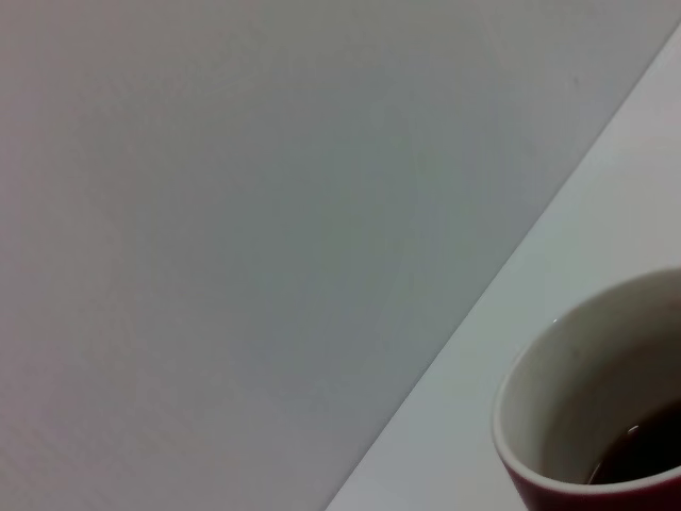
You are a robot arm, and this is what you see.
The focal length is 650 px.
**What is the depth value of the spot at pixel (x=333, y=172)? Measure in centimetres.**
40.8 cm.

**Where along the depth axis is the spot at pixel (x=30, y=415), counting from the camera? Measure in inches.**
12.6 in.

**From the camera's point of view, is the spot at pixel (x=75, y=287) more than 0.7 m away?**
No.

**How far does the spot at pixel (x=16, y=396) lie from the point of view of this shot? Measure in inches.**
12.4 in.

